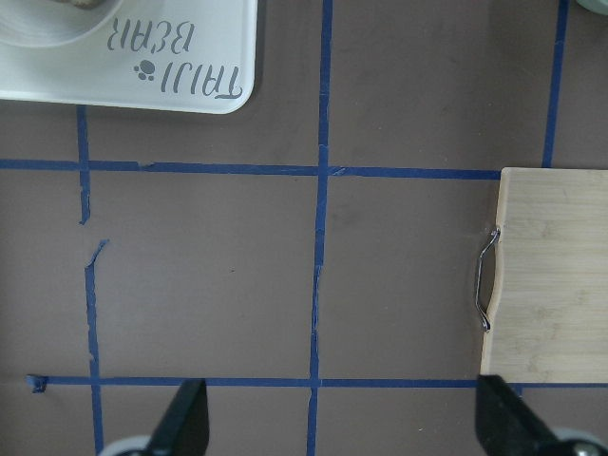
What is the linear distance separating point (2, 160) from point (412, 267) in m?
0.44

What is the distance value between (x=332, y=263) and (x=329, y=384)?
0.457 ft

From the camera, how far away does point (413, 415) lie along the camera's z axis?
1.662 ft

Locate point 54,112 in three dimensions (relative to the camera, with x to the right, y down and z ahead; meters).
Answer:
(-0.251, -0.115, 0.439)

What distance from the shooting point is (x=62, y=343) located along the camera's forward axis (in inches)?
18.72

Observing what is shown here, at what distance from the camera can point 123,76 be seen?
434 mm

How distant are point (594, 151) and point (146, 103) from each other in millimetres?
463

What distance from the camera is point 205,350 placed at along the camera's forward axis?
48.4 cm

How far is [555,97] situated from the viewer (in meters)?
0.45

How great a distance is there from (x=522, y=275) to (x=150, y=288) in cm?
39.3

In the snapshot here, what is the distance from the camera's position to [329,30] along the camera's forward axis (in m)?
0.43

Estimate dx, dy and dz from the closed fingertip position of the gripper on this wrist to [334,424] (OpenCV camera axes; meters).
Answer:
(0.021, 0.167, 0.345)

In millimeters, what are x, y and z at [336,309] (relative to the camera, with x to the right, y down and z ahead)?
(34, 89, 483)

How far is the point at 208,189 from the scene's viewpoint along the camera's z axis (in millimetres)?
456

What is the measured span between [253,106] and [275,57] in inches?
2.09

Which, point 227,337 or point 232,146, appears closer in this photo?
point 232,146

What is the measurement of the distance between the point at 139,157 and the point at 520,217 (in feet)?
1.29

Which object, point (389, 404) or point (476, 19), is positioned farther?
point (389, 404)

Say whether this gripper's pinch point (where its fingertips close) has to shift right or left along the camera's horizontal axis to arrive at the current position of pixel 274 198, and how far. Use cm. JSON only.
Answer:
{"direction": "left", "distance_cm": 4.5}

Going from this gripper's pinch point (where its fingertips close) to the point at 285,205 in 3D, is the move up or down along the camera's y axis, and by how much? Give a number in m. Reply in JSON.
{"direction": "up", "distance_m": 0.081}

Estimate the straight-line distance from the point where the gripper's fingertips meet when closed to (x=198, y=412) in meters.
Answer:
0.05

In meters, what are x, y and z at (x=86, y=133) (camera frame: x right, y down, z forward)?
(-0.220, -0.095, 0.443)

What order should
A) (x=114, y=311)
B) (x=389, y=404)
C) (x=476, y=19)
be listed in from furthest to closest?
(x=389, y=404) → (x=114, y=311) → (x=476, y=19)

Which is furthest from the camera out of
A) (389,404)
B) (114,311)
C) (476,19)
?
(389,404)

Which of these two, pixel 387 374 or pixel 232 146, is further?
pixel 387 374

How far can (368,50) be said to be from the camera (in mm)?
440

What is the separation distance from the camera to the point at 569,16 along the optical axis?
1.442 feet
